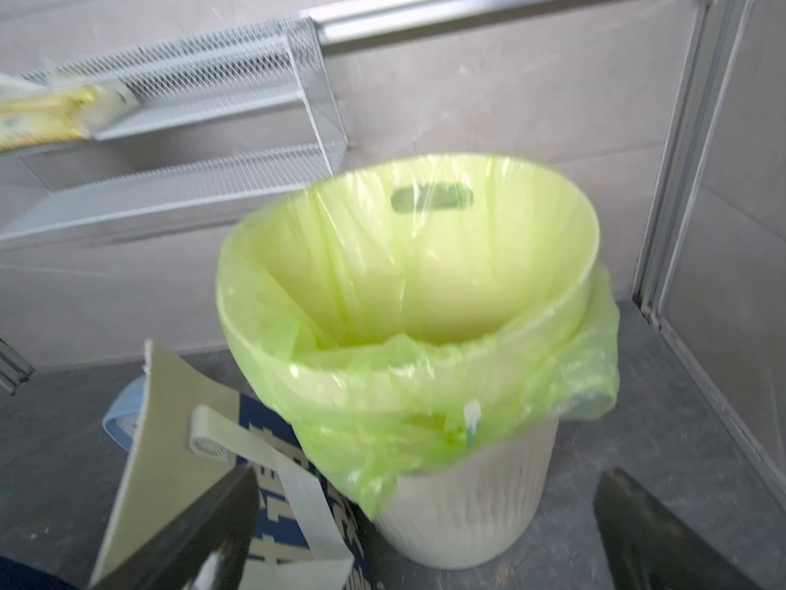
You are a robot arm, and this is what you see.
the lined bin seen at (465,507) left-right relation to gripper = right
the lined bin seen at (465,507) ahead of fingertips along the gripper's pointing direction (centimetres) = 9.1
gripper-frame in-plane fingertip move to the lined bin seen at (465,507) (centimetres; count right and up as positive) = [2.2, -15.0]
